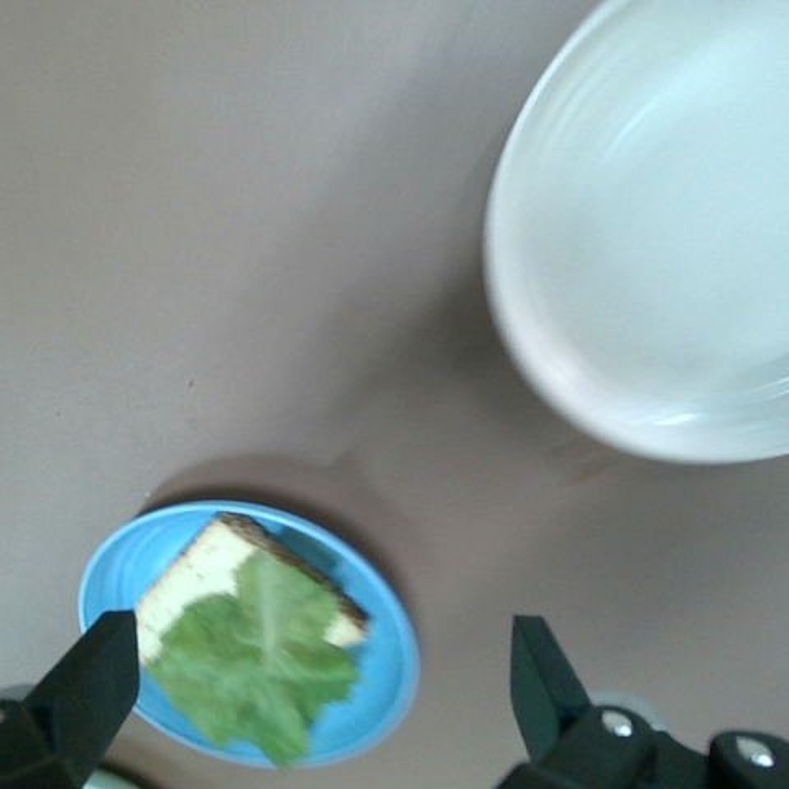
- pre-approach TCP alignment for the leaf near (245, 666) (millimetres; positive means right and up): -59, -114
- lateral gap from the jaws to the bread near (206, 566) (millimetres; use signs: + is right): -78
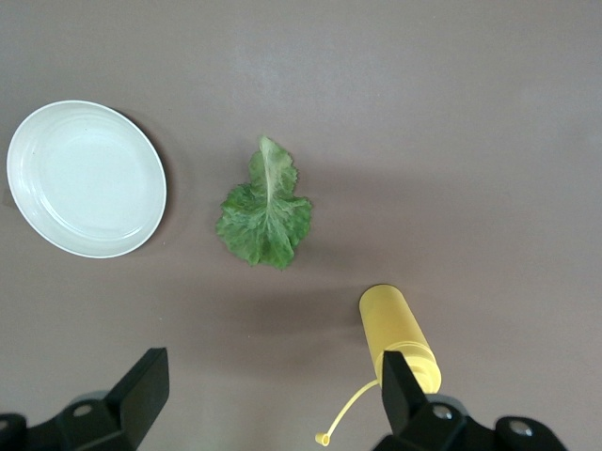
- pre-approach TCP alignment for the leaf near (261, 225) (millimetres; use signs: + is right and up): -40, +25
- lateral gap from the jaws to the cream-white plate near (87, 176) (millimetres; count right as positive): -266
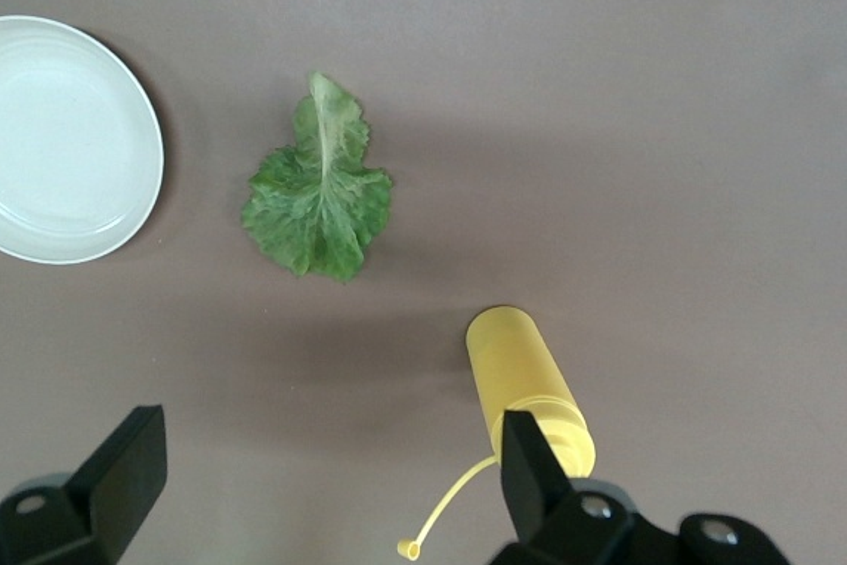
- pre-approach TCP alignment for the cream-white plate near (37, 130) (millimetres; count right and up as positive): -266, +93
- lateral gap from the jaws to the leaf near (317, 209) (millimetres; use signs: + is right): -36
